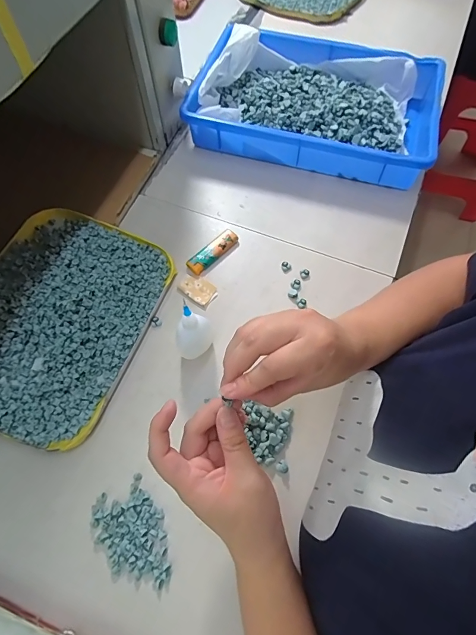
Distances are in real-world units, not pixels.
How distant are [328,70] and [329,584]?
720 millimetres

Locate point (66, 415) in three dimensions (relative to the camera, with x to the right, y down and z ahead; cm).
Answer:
(-18.2, 10.4, 38.3)

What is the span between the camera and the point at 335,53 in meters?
0.608

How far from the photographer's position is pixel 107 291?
17.40 inches

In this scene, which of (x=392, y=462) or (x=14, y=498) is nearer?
(x=392, y=462)

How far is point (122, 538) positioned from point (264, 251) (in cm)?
36.7

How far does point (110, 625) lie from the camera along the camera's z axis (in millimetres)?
316

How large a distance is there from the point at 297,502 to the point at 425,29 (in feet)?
3.496

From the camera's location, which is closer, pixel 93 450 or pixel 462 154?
pixel 93 450

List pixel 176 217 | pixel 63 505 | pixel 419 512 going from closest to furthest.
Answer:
pixel 419 512 → pixel 63 505 → pixel 176 217

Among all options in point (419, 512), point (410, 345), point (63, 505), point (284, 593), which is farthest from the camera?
point (63, 505)

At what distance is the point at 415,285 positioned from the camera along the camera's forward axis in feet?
1.178

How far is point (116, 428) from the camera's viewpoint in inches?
15.33

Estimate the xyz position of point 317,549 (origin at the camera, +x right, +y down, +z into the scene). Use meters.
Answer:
(0.060, 0.177, 0.274)

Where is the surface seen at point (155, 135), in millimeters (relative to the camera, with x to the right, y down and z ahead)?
(-125, -275, 553)

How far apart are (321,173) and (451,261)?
0.259 metres

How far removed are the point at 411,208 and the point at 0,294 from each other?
55.9 centimetres

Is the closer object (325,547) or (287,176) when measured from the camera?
(325,547)

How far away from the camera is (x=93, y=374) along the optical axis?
0.408 metres

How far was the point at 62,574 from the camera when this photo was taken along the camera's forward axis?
1.091 ft

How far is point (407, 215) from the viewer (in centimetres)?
52.7

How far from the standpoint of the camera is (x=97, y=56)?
1.521ft

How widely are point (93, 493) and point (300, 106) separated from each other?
0.606m
